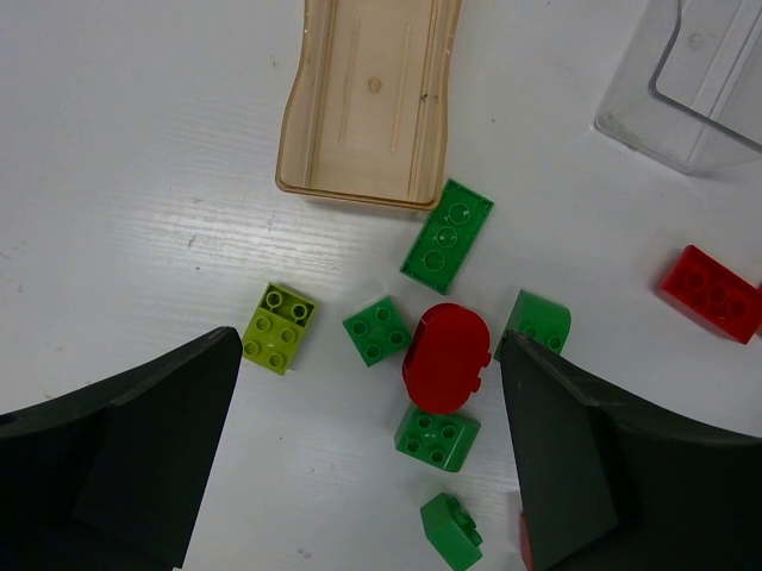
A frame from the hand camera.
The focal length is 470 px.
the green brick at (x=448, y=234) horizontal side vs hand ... Right
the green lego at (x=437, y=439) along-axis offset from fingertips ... 2.7 centimetres
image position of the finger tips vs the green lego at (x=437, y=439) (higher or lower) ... Higher
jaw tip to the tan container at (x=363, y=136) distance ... 17.7 centimetres
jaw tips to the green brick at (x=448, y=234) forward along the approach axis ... 12.5 centimetres
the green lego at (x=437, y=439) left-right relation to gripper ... Right
